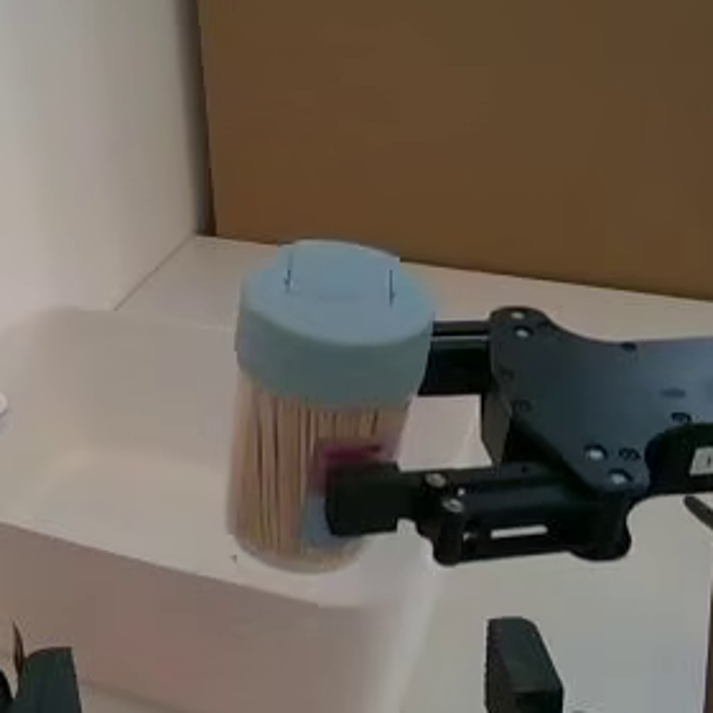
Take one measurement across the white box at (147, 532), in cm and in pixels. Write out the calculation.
Physical span ~ 21.6 cm
Opposite edges: (99, 681), (215, 327)
Span in pixels = sqrt((215 - 99)**2 + (681 - 327)**2) = 373 px
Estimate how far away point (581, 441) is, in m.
0.259
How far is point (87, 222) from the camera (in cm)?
82.6
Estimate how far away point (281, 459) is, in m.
0.264
